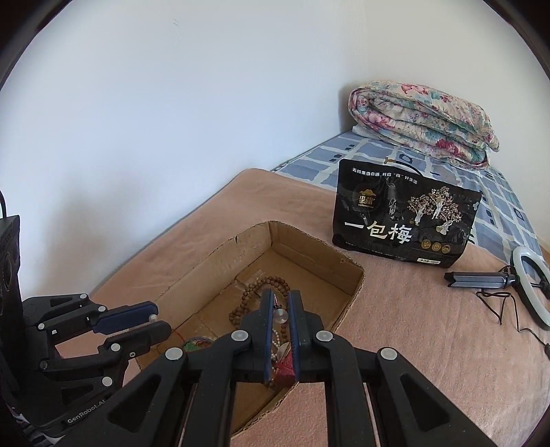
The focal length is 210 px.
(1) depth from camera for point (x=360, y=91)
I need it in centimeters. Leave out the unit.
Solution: 70.7
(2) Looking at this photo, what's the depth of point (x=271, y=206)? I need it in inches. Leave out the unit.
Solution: 17.4
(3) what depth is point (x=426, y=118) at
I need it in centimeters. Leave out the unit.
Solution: 62.9
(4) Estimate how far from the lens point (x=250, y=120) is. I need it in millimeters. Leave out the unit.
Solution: 493
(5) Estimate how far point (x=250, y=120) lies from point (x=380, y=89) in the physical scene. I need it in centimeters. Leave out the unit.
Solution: 61.7
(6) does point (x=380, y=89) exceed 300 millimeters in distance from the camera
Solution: Yes
